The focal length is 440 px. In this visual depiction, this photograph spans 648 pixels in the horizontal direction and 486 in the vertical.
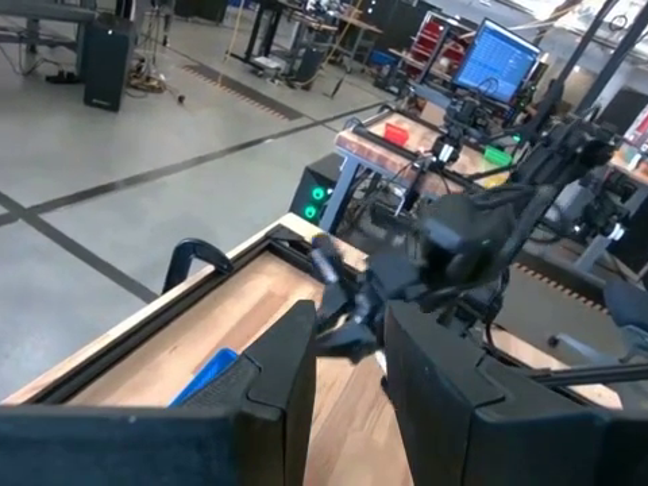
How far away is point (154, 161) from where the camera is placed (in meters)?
2.914

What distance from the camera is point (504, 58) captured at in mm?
2825

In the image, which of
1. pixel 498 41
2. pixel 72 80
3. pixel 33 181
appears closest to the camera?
pixel 33 181

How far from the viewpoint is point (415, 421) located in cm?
8.3

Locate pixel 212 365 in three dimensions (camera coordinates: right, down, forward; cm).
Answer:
(-12.7, 13.9, 49.3)

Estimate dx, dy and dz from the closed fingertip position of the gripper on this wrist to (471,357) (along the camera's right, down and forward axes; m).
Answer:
(0.017, -0.001, -0.035)

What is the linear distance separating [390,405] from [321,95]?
229.63 inches

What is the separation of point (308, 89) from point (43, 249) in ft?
15.857

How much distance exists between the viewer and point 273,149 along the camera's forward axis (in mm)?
3910

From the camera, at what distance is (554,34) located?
176.27 inches

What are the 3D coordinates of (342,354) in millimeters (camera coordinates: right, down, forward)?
(17, 107, 420)

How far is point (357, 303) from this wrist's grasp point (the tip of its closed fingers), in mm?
311

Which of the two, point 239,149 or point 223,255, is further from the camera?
point 239,149

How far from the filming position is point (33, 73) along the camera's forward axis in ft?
11.046

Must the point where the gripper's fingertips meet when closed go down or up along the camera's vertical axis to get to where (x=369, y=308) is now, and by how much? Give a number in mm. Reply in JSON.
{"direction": "down", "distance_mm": 41}

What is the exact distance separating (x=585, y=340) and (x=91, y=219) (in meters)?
3.020

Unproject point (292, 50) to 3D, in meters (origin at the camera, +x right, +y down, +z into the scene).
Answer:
(-0.419, -2.511, 5.704)

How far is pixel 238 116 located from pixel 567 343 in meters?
3.417

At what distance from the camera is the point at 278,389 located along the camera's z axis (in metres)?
0.062

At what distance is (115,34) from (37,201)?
1.659 metres

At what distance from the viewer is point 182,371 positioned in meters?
0.529

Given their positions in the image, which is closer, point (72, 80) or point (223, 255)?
point (223, 255)

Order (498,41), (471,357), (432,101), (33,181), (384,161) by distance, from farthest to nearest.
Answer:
(432,101), (498,41), (33,181), (384,161), (471,357)

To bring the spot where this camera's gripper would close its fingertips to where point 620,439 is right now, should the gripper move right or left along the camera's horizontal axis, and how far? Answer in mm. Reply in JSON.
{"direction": "right", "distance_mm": 17}

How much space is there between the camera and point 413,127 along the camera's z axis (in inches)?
93.05

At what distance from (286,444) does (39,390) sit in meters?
0.476
